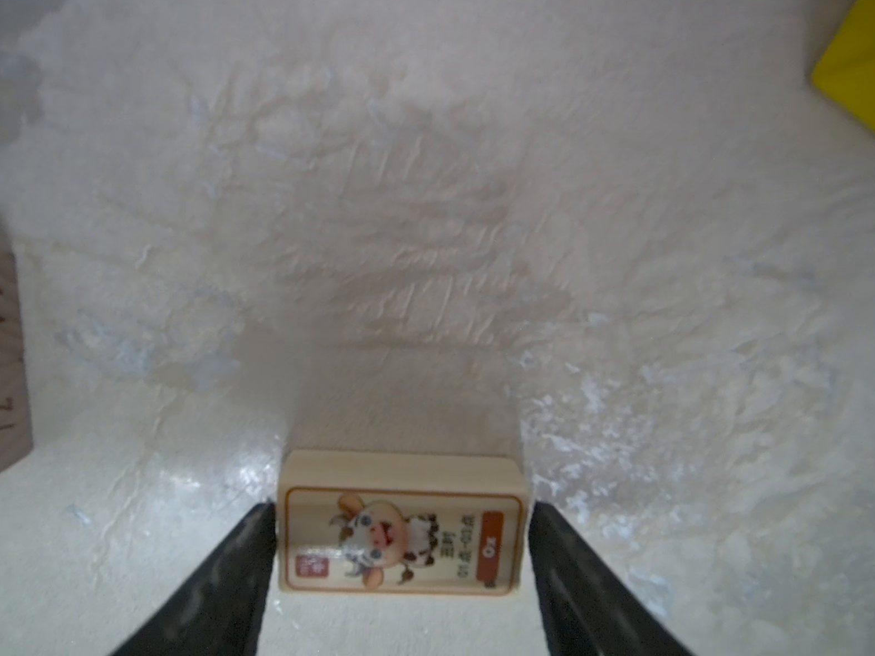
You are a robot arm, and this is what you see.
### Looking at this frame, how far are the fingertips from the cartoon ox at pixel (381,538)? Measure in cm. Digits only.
0.7

